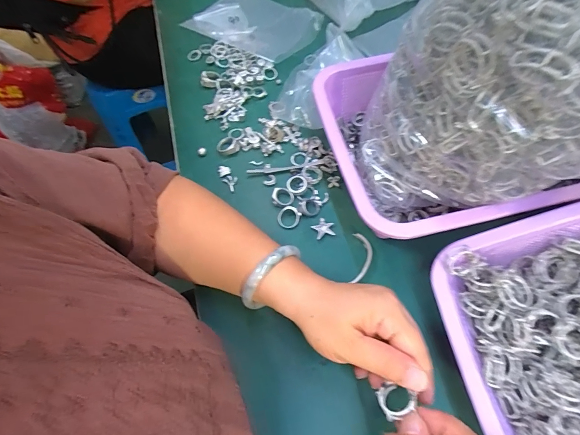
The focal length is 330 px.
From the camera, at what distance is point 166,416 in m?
0.20

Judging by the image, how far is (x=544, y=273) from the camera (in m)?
0.28

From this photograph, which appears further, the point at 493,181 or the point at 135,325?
the point at 493,181

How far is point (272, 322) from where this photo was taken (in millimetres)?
319

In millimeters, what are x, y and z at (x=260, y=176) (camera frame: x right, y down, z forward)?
(-36, -50, 403)

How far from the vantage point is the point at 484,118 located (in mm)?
211

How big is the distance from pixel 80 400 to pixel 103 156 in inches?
7.73

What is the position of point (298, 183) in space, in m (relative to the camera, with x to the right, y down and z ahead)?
(0.010, -0.040, 0.392)

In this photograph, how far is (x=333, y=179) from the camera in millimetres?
398

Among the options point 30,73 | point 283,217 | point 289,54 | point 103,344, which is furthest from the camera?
point 30,73

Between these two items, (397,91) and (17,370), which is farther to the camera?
(397,91)

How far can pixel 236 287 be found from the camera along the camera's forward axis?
0.31 meters

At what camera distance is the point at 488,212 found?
28.3cm

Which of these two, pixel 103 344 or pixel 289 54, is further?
pixel 289 54

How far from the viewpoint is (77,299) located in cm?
19.0

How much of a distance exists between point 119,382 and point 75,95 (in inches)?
60.45

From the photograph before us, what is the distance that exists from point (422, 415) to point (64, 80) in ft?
5.28

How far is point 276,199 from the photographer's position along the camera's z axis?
0.38m

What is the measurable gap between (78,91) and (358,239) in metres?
1.47

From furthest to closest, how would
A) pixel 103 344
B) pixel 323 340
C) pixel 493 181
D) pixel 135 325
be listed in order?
pixel 493 181
pixel 323 340
pixel 135 325
pixel 103 344

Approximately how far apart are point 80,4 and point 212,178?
21.44 inches

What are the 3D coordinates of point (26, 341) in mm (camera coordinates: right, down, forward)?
(-130, 61, 162)

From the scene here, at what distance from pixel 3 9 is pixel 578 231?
920mm
